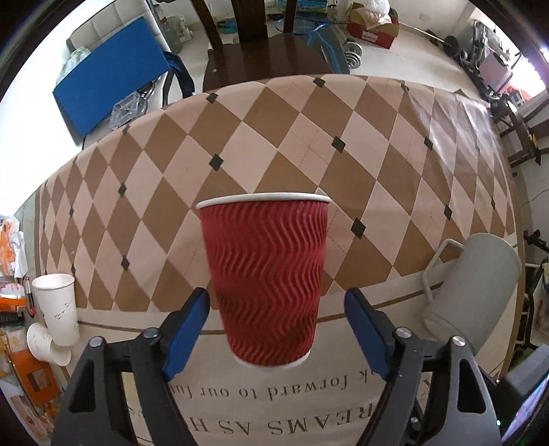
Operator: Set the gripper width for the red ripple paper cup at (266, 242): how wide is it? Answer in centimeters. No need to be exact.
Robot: 6 cm.
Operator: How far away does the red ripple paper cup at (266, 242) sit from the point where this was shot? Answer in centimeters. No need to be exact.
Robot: 10 cm.
